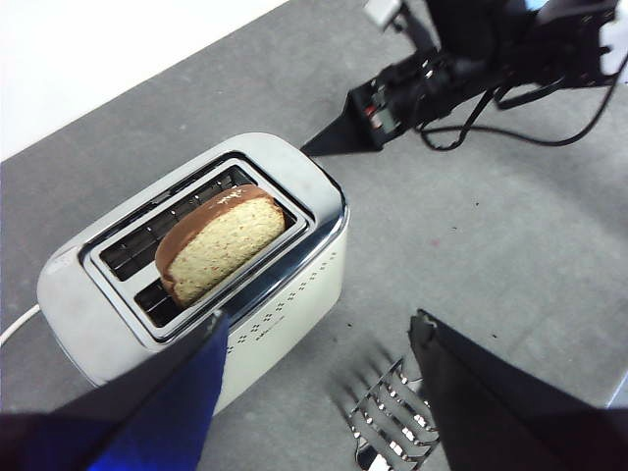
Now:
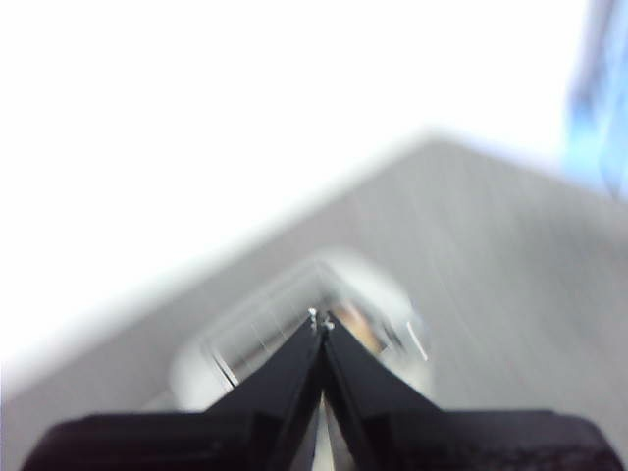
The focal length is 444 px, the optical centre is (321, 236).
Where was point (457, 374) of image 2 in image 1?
[376, 241]
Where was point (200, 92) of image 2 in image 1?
out of view
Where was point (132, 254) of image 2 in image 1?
out of view
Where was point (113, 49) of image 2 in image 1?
out of view
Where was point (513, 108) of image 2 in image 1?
out of view
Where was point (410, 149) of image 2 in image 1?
out of view
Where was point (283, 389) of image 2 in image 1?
on the gripper
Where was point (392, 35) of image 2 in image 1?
out of view
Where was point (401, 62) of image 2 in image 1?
out of view
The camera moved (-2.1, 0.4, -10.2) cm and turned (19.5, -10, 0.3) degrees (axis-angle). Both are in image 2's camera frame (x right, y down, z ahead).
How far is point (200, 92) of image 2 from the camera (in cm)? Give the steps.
Match in image 1: out of view, so can't triangulate
Depth by eye: about 70.3 cm
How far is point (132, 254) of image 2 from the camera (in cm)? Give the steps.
Match in image 1: out of view, so can't triangulate
Depth by eye: about 75.2 cm
